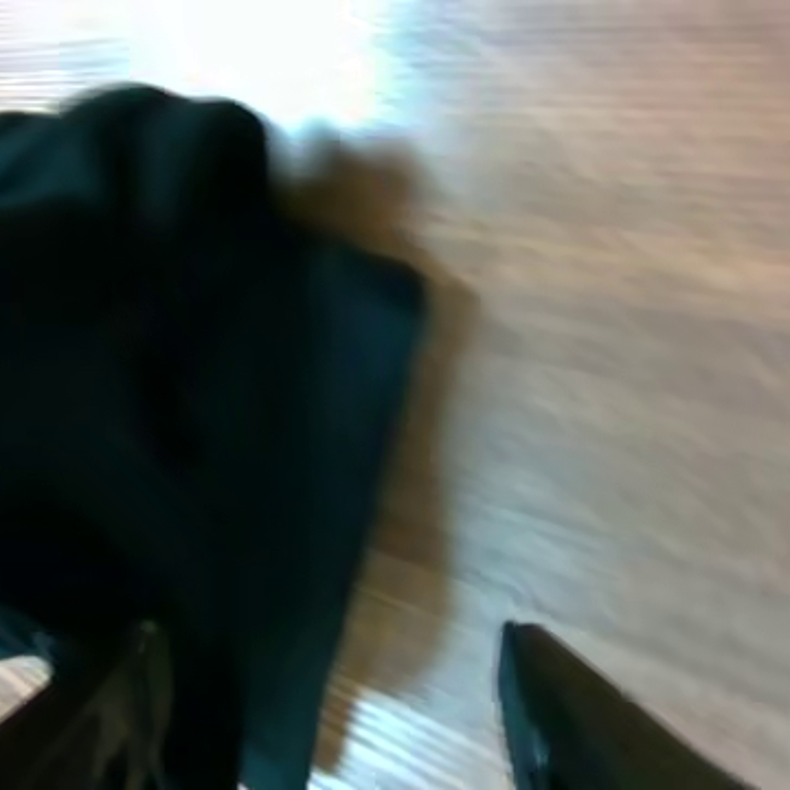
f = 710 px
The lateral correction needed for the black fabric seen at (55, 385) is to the left.
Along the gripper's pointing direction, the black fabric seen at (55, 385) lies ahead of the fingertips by 6.8 centimetres.
